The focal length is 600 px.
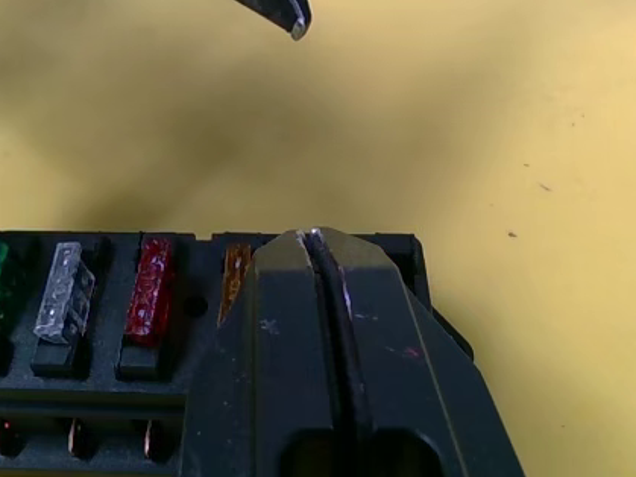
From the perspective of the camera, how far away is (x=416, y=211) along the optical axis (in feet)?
0.514

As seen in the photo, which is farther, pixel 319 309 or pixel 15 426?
pixel 15 426

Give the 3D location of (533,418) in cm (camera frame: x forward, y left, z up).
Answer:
(12.7, -4.3, -3.6)

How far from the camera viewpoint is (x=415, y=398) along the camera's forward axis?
0.063 m

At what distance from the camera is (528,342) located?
13.7 cm

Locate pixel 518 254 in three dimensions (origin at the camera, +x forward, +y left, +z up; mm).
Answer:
(149, -48, -4)

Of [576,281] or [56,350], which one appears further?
[576,281]

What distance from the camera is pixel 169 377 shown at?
4.29 inches

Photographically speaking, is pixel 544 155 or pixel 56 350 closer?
pixel 56 350

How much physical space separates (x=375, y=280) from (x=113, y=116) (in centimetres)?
12.4

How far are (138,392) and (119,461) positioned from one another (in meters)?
0.020

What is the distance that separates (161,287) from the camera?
4.45 inches

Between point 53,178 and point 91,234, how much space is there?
0.048m

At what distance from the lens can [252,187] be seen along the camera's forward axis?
0.524 feet

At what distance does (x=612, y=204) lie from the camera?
0.158 metres

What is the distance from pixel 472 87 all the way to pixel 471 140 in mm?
22

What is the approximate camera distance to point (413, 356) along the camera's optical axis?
0.220 feet

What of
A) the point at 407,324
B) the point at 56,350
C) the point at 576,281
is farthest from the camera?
the point at 576,281

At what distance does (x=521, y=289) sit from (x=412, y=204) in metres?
0.034

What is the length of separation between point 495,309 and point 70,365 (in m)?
0.092

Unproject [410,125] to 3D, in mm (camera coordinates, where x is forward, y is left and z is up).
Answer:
(172, -26, 33)

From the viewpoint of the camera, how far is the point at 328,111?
6.86 inches

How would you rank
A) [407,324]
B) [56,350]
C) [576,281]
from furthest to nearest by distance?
[576,281], [56,350], [407,324]
